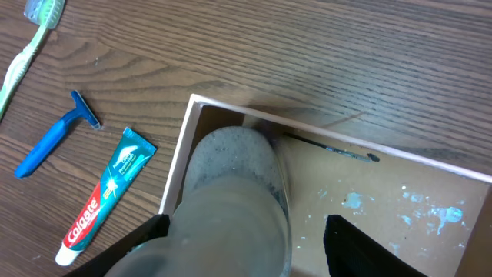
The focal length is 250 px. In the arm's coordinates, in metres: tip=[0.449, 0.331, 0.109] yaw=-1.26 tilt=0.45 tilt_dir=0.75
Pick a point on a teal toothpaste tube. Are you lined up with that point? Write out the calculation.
Teal toothpaste tube: pixel (134, 152)
Where the gripper would land: (271, 176)
Error right in the picture ≈ -0.125 m
Error up in the picture ≈ 0.017 m
Picture right, in the arm's axes = (cos(yaw), sin(yaw)) = (cos(-1.26), sin(-1.26)) = (0.306, -0.952)
Picture up, in the arm's axes = (-sin(yaw), cos(yaw)) = (0.952, 0.306)
Move = error right * picture right + error up * picture up = -0.125 * (0.306, -0.952) + 0.017 * (0.952, 0.306) = (-0.022, 0.124) m
Goal = tip + move = (0.449, 0.331) + (-0.022, 0.124) = (0.427, 0.455) m
Distance to move = sqrt((-0.022)^2 + 0.124^2) = 0.126 m
Lined up (within 0.02 m)? 0.126 >= 0.02, so no
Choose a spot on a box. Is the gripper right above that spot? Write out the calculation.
Box: pixel (412, 198)
Where the gripper would land: (271, 176)
Error right in the picture ≈ 0.104 m
Error up in the picture ≈ -0.012 m
Picture right, in the arm's axes = (cos(yaw), sin(yaw)) = (cos(-1.26), sin(-1.26)) = (0.306, -0.952)
Picture up, in the arm's axes = (-sin(yaw), cos(yaw)) = (0.952, 0.306)
Move = error right * picture right + error up * picture up = 0.104 * (0.306, -0.952) + (-0.012) * (0.952, 0.306) = (0.020, -0.103) m
Goal = tip + move = (0.449, 0.331) + (0.020, -0.103) = (0.469, 0.228) m
Distance to move = sqrt(0.020^2 + (-0.103)^2) = 0.105 m
Lined up (within 0.02 m)? 0.105 >= 0.02, so no
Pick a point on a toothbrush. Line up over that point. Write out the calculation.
Toothbrush: pixel (43, 11)
Where the gripper would land: (271, 176)
Error right in the picture ≈ -0.224 m
Error up in the picture ≈ 0.154 m
Picture right, in the arm's axes = (cos(yaw), sin(yaw)) = (cos(-1.26), sin(-1.26)) = (0.306, -0.952)
Picture up, in the arm's axes = (-sin(yaw), cos(yaw)) = (0.952, 0.306)
Move = error right * picture right + error up * picture up = -0.224 * (0.306, -0.952) + 0.154 * (0.952, 0.306) = (0.078, 0.260) m
Goal = tip + move = (0.449, 0.331) + (0.078, 0.260) = (0.527, 0.591) m
Distance to move = sqrt(0.078^2 + 0.260^2) = 0.271 m
Lined up before moving (within 0.02 m)? 0.271 >= 0.02, so no
